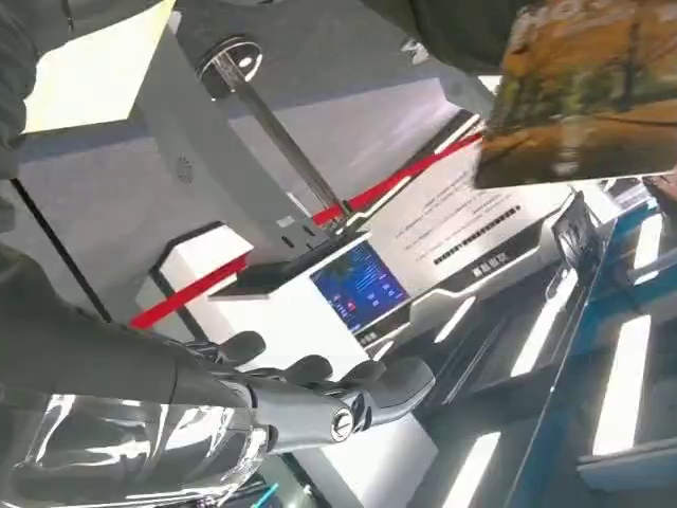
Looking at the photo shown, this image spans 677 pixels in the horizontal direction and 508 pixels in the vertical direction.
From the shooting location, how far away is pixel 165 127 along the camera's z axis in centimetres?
149.9

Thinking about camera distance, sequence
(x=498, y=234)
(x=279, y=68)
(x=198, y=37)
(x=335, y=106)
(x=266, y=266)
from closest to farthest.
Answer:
(x=266, y=266)
(x=198, y=37)
(x=279, y=68)
(x=335, y=106)
(x=498, y=234)

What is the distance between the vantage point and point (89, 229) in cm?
250.8

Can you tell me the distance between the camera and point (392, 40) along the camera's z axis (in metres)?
3.165

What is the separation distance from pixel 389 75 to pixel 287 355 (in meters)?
2.379

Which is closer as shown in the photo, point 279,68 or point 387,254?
point 279,68

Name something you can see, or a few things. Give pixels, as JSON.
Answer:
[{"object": "card", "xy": [593, 95]}]

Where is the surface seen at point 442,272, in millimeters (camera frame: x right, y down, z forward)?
(1754, 314, 7805)

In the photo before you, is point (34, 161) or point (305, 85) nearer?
point (34, 161)

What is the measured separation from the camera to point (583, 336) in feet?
12.150

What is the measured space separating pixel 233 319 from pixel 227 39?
2.047 meters

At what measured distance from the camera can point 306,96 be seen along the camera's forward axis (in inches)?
118.24

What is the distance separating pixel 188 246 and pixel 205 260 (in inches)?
7.21

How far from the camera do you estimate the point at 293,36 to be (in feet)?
7.602

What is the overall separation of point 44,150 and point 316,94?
1.800 meters

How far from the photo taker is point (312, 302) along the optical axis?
3977mm

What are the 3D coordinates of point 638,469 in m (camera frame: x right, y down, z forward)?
(1.412, 1.016, 2.178)

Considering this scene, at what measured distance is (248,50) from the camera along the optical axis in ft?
7.012
